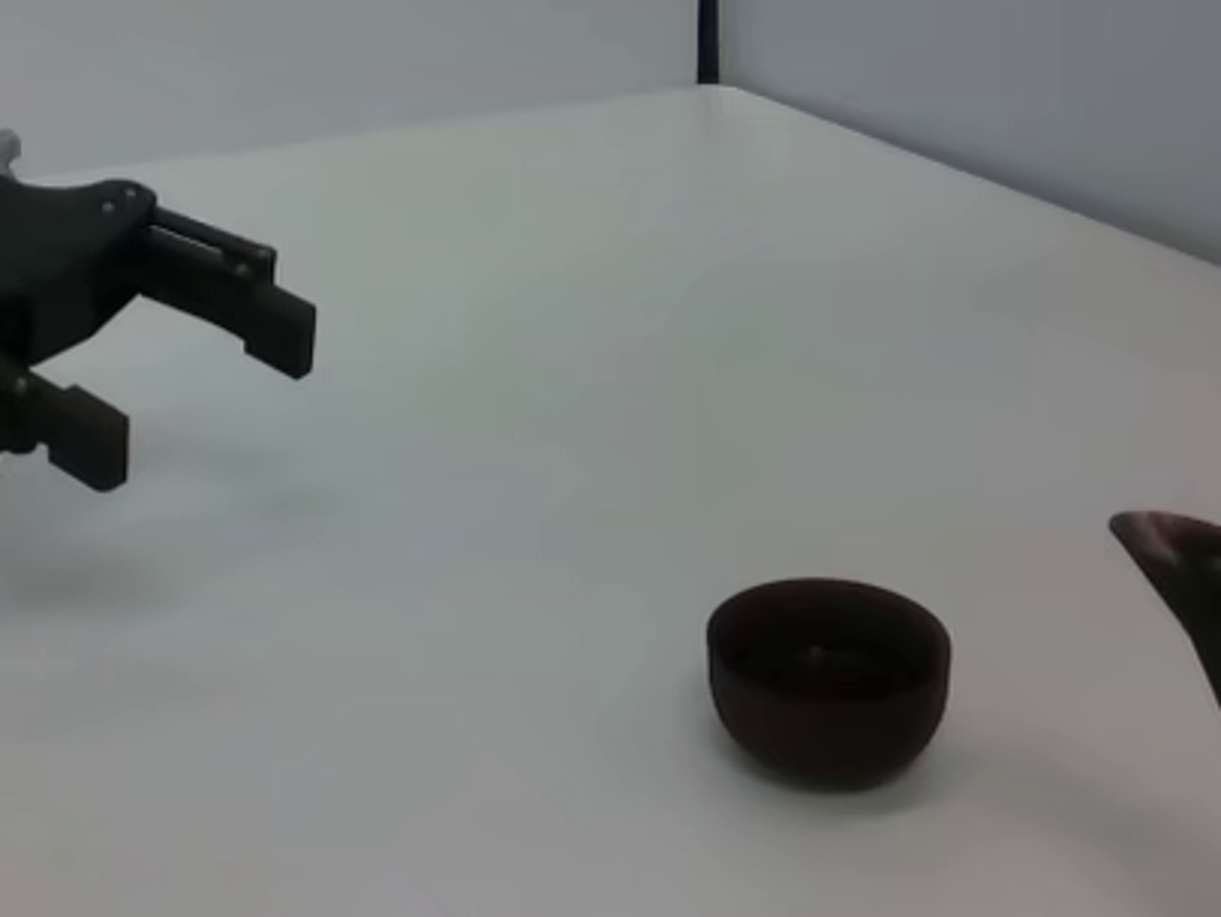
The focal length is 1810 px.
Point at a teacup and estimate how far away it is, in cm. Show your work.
Location: (825, 680)
Opposite edges: (711, 683), (948, 683)
Size in the image = 948 − 711 = 237 px
Physical size ≈ 4.9 cm
Depth = focal length × physical size ÷ size in the image = 1810 × 4.9 ÷ 237 = 37.4 cm
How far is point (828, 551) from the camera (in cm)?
49.5
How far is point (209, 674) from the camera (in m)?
0.451
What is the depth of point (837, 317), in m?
0.660
